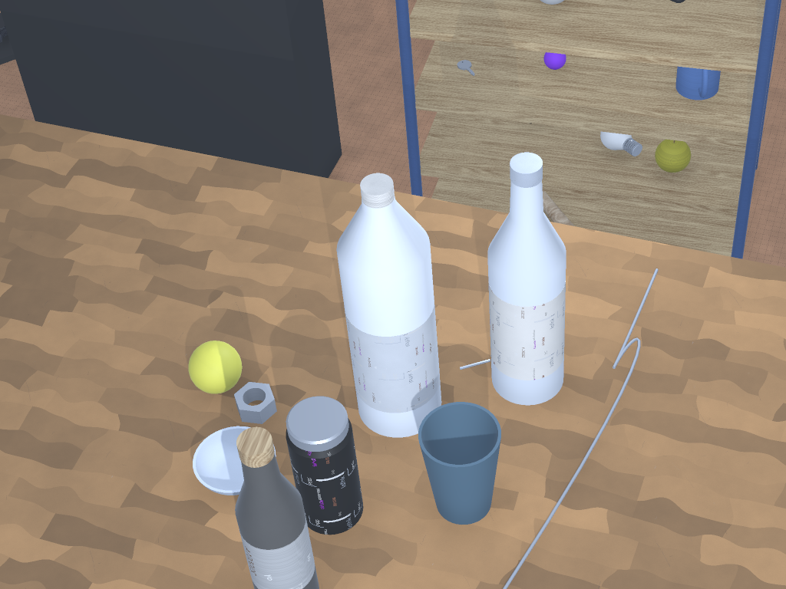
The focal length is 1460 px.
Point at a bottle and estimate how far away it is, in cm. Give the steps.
Location: (389, 312)
Endpoints: (345, 308), (433, 302)
Size in pixels = sqrt((433 - 345)^2 + (308 - 302)^2) = 88 px
Actual size: about 8.5 cm
Depth = focal length * actual size / size in pixels = 1460 * 8.5 / 88 = 141.0 cm
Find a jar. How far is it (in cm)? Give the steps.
Location: (325, 464)
Endpoints: (292, 471), (356, 459)
Size in pixels = sqrt((356 - 292)^2 + (471 - 459)^2) = 65 px
Actual size: about 6.1 cm
Depth = focal length * actual size / size in pixels = 1460 * 6.1 / 65 = 137.0 cm
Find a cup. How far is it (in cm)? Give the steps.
Location: (460, 445)
Endpoints: (459, 402), (459, 524)
Size in pixels = 524 - 402 = 122 px
Actual size: about 12.3 cm
Depth = focal length * actual size / size in pixels = 1460 * 12.3 / 122 = 147.2 cm
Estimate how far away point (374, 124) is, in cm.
306.0
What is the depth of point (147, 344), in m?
1.619
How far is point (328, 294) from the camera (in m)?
1.653
